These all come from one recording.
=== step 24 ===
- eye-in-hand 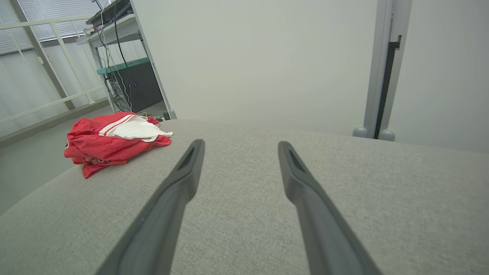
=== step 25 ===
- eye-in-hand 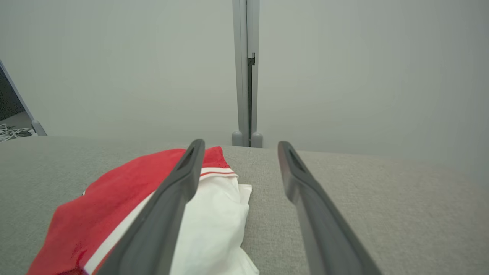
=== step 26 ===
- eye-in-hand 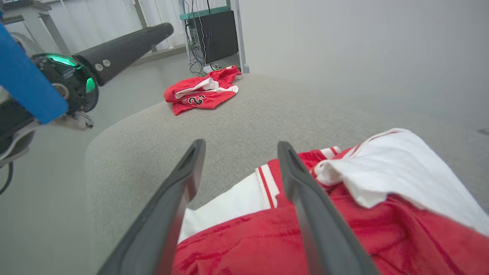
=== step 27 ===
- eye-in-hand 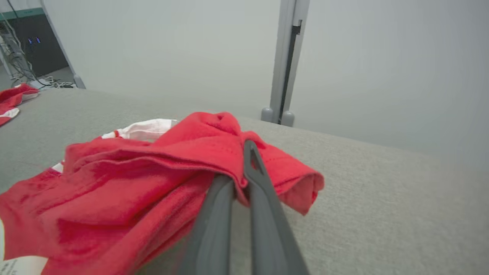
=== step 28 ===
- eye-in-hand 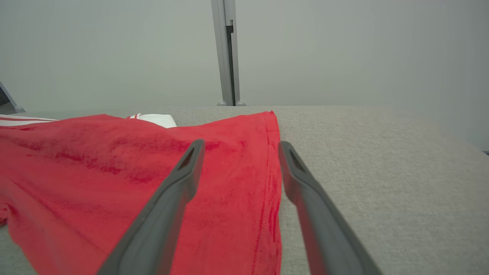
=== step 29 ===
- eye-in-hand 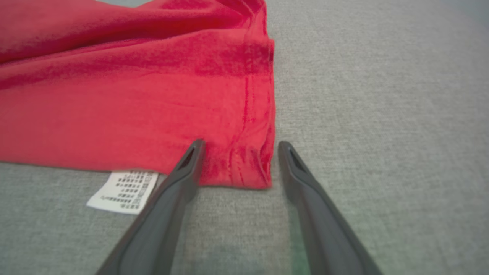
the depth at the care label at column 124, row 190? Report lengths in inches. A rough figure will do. The distance from the camera to the care label at column 124, row 190 comes out to 4 inches.
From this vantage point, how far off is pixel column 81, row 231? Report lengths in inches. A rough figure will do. From the viewpoint of this photo, pixel column 81, row 231 is 3 inches away.
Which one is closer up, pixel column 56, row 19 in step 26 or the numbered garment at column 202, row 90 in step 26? Comparing pixel column 56, row 19 in step 26 with the numbered garment at column 202, row 90 in step 26, the nearer to the camera is the numbered garment at column 202, row 90 in step 26.
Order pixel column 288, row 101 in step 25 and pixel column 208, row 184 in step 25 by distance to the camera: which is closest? Comparing pixel column 288, row 101 in step 25 and pixel column 208, row 184 in step 25, the smaller distance from the camera belongs to pixel column 208, row 184 in step 25.
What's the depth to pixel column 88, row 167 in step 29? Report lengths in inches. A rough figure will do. Pixel column 88, row 167 in step 29 lies at roughly 4 inches from the camera.
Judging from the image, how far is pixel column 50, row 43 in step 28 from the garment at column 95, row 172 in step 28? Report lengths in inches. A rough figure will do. distance from pixel column 50, row 43 in step 28 to the garment at column 95, row 172 in step 28 is roughly 29 inches
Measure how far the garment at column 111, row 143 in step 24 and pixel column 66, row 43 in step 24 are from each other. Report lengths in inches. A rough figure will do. In the real scene, the garment at column 111, row 143 in step 24 and pixel column 66, row 43 in step 24 are separated by 115 inches, point to point.
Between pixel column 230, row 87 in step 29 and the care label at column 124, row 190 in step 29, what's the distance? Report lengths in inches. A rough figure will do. As the crow flies, pixel column 230, row 87 in step 29 to the care label at column 124, row 190 in step 29 is 3 inches.
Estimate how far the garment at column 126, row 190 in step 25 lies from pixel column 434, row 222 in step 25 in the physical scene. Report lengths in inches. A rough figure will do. The straight-line distance between pixel column 434, row 222 in step 25 and the garment at column 126, row 190 in step 25 is 13 inches.
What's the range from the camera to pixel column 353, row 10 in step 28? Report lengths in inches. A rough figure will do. Pixel column 353, row 10 in step 28 appears at a camera distance of 19 inches.
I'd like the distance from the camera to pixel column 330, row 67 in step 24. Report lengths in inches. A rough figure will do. The range from the camera to pixel column 330, row 67 in step 24 is 21 inches.
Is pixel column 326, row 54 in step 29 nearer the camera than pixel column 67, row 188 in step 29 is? no
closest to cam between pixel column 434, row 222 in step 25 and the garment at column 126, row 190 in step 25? Of pixel column 434, row 222 in step 25 and the garment at column 126, row 190 in step 25, the lower depth value goes to the garment at column 126, row 190 in step 25.
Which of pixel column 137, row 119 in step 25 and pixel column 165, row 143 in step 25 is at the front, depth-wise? Comparing pixel column 137, row 119 in step 25 and pixel column 165, row 143 in step 25, the smaller distance from the camera belongs to pixel column 165, row 143 in step 25.
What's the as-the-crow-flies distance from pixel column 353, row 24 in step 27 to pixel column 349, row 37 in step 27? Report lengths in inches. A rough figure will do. A straight line from pixel column 353, row 24 in step 27 to pixel column 349, row 37 in step 27 would be 1 inch long.
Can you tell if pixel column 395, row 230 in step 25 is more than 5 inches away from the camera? yes
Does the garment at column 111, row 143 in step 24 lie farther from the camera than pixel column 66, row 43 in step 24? no
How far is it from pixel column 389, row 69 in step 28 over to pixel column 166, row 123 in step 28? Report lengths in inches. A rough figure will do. distance from pixel column 389, row 69 in step 28 to pixel column 166, row 123 in step 28 is roughly 26 inches
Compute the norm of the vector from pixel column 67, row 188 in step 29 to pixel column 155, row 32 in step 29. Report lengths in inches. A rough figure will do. The distance separating pixel column 67, row 188 in step 29 and pixel column 155, row 32 in step 29 is roughly 5 inches.
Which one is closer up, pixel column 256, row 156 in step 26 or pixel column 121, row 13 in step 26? When pixel column 256, row 156 in step 26 and pixel column 121, row 13 in step 26 are compared by distance to the camera, the closer is pixel column 256, row 156 in step 26.
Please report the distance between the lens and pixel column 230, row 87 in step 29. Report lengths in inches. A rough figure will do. The camera depth at pixel column 230, row 87 in step 29 is 5 inches.
